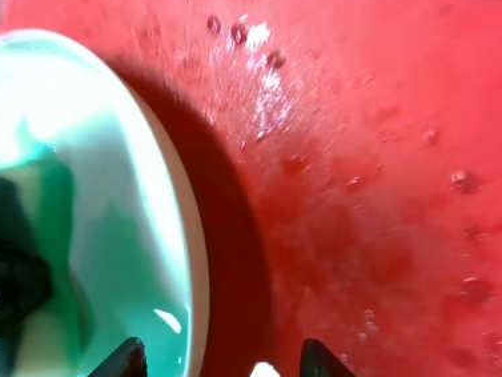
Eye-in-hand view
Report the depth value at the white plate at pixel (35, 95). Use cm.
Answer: The picture puts the white plate at a depth of 17.6 cm.
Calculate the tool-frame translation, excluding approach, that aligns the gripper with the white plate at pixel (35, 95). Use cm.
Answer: Aligning the claw with the white plate at pixel (35, 95) in the tool frame takes 7.7 cm to the left and 3.7 cm up.
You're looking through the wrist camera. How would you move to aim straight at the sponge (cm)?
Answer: The sideways and vertical offset from the gripper's axis to the sponge is 7.9 cm to the left and 0.2 cm up.
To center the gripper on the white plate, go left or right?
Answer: To grasp the white plate, the jaws have to slide left.
